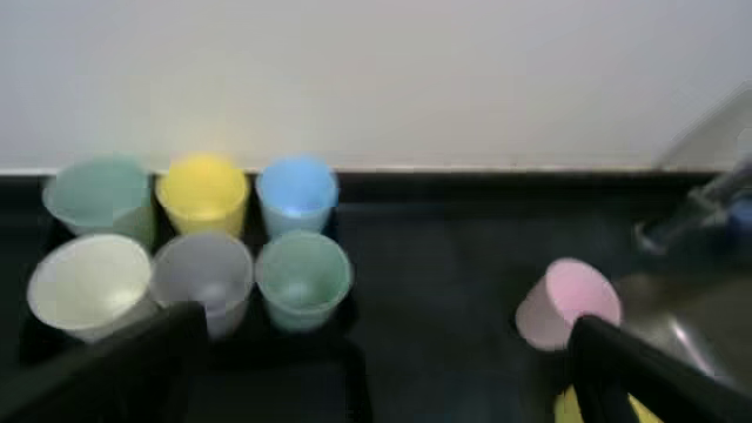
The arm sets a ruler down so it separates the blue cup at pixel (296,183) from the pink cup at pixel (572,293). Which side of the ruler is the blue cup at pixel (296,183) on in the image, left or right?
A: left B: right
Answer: A: left
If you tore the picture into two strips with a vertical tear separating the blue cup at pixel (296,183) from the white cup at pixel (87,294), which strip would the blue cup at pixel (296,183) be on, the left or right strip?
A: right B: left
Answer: A: right
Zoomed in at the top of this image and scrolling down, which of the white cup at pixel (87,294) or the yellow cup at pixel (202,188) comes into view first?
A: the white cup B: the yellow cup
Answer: B: the yellow cup
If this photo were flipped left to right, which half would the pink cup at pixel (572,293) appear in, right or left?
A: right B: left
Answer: B: left
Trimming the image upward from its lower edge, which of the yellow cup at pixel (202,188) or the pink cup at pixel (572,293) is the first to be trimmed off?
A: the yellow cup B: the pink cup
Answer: B: the pink cup
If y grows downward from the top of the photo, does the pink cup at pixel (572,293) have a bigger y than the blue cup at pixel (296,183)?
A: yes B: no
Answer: A: yes
